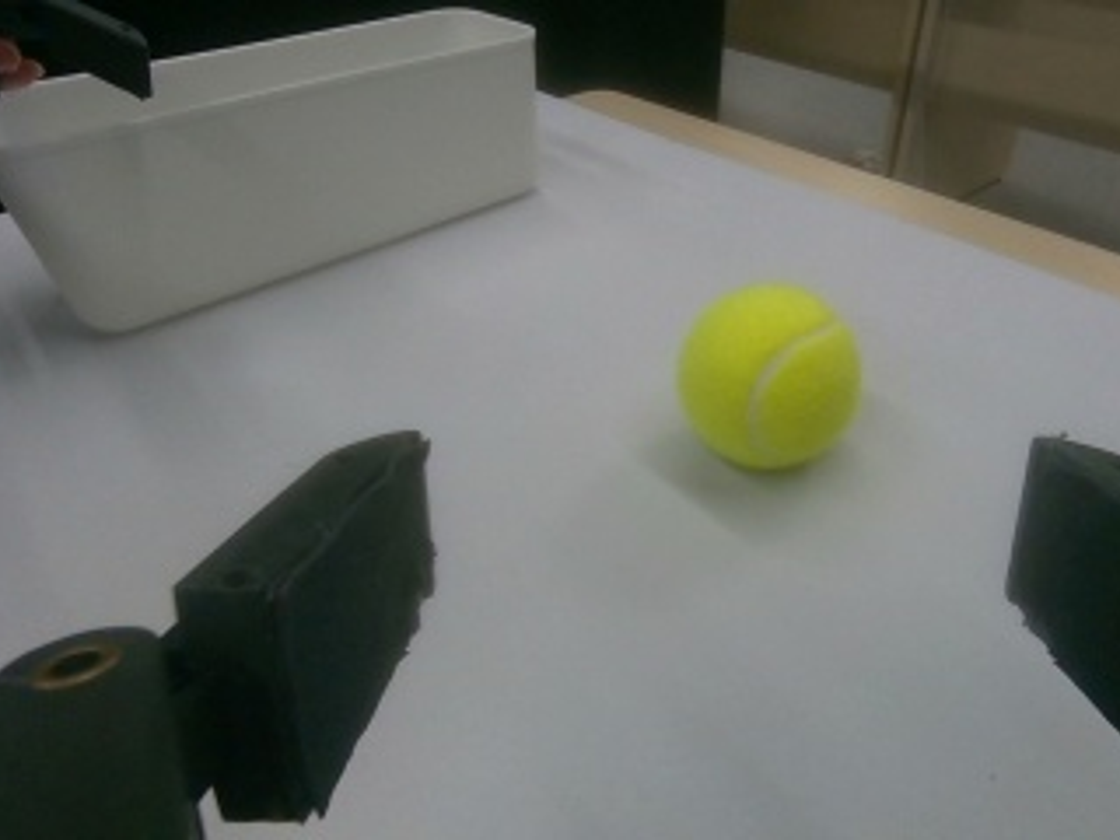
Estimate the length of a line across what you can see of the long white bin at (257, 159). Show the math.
Real size ≈ 26.2 cm
Opposite edges: (14, 218), (534, 124)
Apparent size = √((534 − 14)² + (218 − 124)²) = 528 px
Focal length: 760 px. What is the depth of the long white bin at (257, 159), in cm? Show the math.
Depth = focal length × real size ÷ apparent size = 760 × 26.2 ÷ 528 = 37.7 cm
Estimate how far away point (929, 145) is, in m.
1.85
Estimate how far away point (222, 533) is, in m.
0.27
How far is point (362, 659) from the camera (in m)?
0.08
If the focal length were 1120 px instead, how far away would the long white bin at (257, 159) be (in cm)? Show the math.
Depth = focal length × real size ÷ apparent size = 1120 × 26.2 ÷ 528 = 55.6 cm
